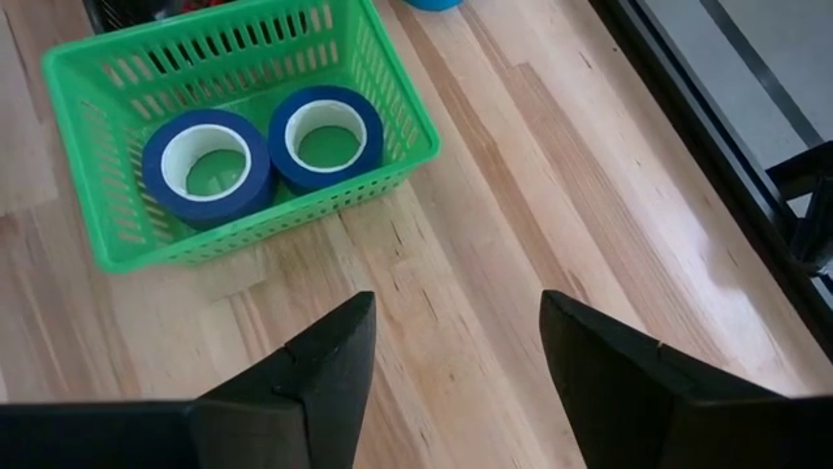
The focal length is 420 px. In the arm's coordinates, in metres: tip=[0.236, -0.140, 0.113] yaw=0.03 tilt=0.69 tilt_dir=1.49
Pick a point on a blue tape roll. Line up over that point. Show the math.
Blue tape roll: at (206, 130)
Going straight down, the gripper lands at: (421, 344)
Gap right in the image ≈ -0.116 m
Gap up in the image ≈ 0.106 m
Image right, in the arm's axes = (cos(yaw), sin(yaw)) = (cos(0.03), sin(0.03)) = (1.000, 0.030)
Image up, in the arm's axes = (-sin(yaw), cos(yaw)) = (-0.030, 1.000)
Move = gap right × image right + gap up × image up = -0.116 × (1.000, 0.030) + 0.106 × (-0.030, 1.000) = (-0.119, 0.103) m
Goal = tip + move = (0.236, -0.140) + (-0.119, 0.103) = (0.117, -0.037) m
Length of the move = √((-0.119)² + 0.103²) = 0.157 m
Lined up before moving (within 0.02 m)? 0.157 ≥ 0.02, so no
